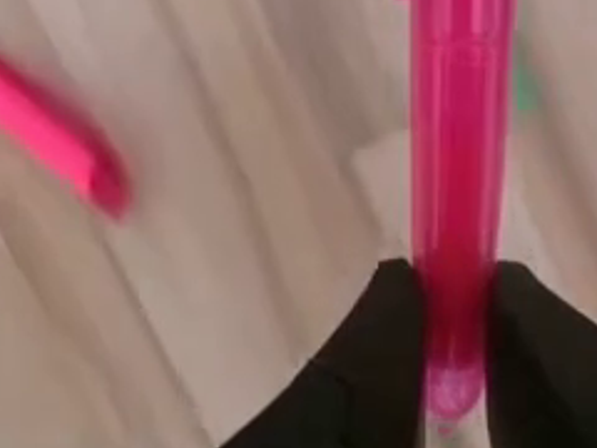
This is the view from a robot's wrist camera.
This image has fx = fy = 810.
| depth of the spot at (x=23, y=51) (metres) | 0.223 |
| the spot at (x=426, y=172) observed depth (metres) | 0.094 |
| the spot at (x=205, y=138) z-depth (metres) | 0.229 |
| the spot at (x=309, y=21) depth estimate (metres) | 0.224 |
